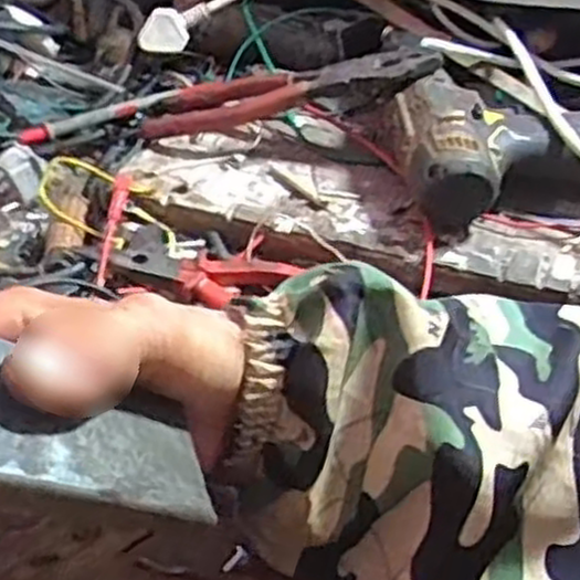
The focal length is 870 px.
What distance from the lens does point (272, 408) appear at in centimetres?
32.3

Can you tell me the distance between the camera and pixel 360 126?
62.1cm

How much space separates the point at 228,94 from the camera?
59.9 cm

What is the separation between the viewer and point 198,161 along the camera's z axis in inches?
23.10

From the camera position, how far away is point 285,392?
319mm

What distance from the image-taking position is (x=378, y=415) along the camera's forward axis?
337 mm

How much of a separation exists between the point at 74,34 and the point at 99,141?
19.0cm

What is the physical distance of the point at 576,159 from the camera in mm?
519

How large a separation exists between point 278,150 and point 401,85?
9.4cm

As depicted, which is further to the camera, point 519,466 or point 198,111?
point 198,111

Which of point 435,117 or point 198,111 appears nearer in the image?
point 435,117

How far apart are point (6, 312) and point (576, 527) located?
24.9 cm

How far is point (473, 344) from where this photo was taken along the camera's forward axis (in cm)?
36.2

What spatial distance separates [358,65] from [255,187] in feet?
0.338

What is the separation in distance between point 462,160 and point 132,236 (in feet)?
0.667

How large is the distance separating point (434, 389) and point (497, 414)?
0.102 feet

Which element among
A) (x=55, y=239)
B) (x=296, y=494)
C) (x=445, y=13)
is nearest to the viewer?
(x=296, y=494)

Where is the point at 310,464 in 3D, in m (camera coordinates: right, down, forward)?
(0.008, 0.065, 0.319)

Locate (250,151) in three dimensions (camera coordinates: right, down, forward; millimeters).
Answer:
(-27, -95, 600)

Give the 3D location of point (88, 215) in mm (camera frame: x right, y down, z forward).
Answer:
(-127, -47, 559)

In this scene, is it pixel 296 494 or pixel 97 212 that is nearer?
pixel 296 494

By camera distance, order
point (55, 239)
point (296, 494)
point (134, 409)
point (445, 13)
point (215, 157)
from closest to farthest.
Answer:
1. point (134, 409)
2. point (296, 494)
3. point (55, 239)
4. point (215, 157)
5. point (445, 13)

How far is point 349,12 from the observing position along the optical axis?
2.176ft
